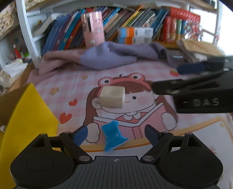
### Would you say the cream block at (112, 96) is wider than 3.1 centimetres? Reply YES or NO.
YES

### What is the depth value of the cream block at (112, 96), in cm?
~23.2 centimetres

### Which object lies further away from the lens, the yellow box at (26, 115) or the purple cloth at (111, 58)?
The purple cloth

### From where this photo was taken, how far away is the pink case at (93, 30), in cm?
~33.9 centimetres

